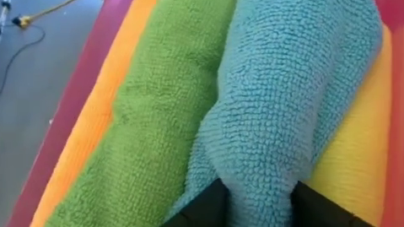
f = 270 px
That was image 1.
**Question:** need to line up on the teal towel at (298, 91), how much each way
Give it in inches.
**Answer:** right: 0.5 inches, up: 1.6 inches

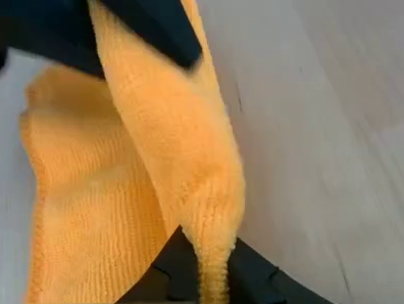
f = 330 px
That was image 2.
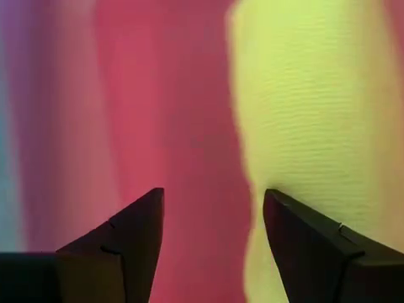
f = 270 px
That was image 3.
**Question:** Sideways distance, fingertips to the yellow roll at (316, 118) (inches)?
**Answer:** right: 1.3 inches

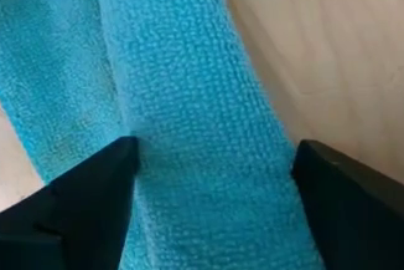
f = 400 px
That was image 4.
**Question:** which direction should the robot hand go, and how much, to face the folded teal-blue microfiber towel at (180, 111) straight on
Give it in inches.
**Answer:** left: 0.4 inches, up: 0.5 inches

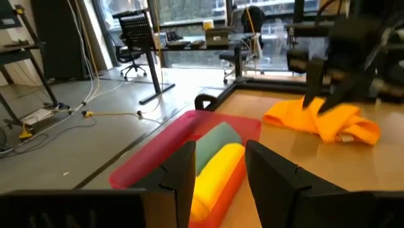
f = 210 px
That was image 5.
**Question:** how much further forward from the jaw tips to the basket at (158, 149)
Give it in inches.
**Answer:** about 11.1 inches

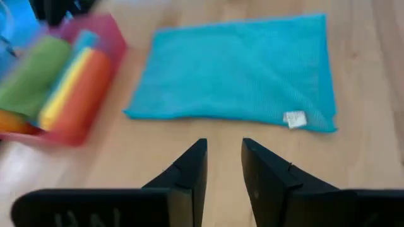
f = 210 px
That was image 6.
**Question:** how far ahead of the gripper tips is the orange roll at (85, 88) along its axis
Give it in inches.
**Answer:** about 9.0 inches

